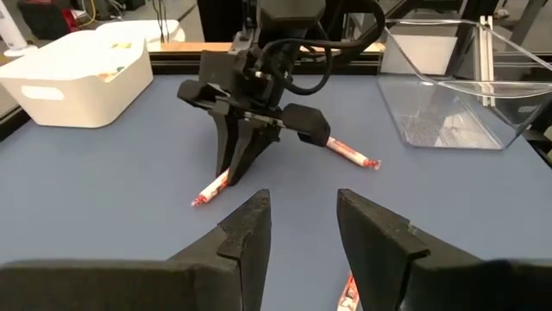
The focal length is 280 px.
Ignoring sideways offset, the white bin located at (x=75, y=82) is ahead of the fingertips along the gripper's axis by 0.274 metres.
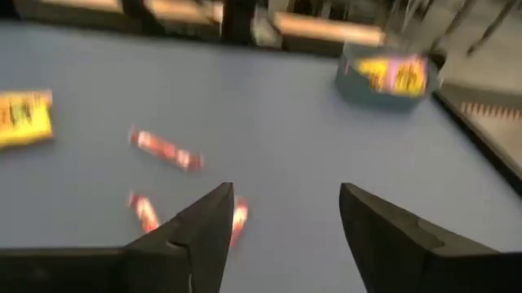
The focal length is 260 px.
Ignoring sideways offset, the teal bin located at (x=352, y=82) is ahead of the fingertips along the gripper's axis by 0.324 metres.
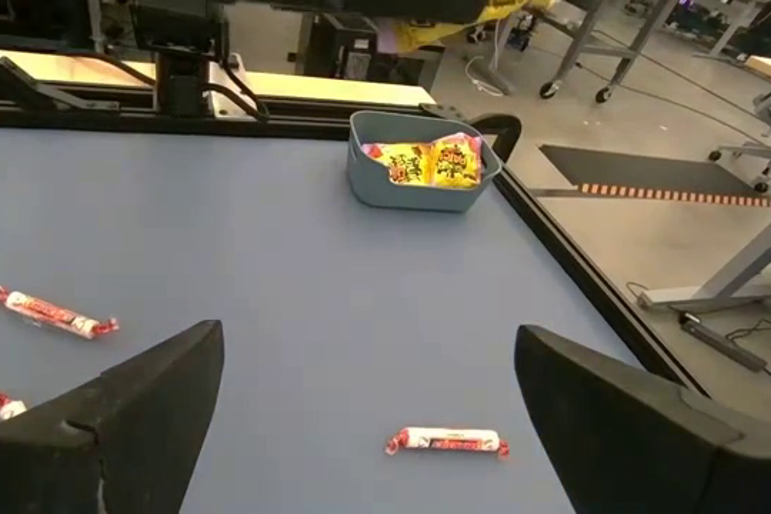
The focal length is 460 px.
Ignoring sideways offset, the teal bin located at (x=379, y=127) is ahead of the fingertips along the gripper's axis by 0.438 metres.
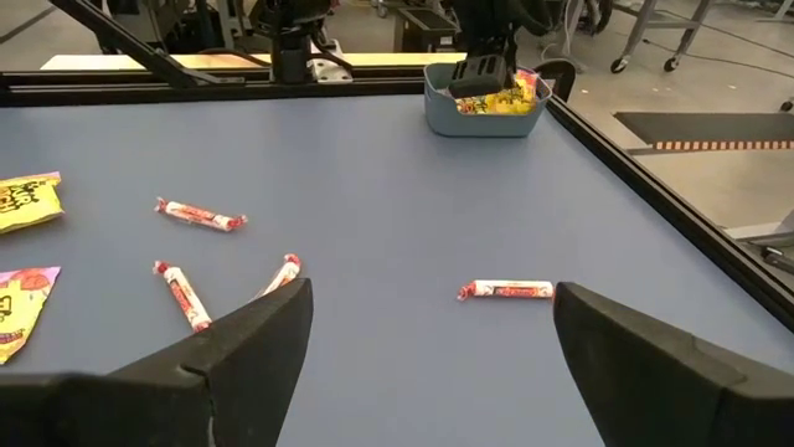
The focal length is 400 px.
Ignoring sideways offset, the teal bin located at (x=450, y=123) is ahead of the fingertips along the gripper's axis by 0.413 metres.
